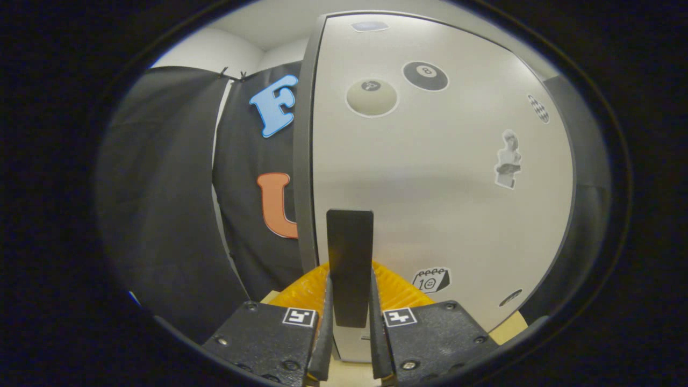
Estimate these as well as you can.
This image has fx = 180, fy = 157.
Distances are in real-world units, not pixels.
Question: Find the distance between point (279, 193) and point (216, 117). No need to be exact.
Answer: 66 centimetres

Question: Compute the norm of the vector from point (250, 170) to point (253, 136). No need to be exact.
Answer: 20 centimetres

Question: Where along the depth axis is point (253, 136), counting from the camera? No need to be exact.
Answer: 71 centimetres

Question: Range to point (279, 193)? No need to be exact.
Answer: 69 centimetres

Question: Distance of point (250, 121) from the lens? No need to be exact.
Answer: 71 centimetres

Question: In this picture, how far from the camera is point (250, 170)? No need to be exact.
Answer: 72 centimetres

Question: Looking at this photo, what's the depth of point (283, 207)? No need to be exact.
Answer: 69 centimetres

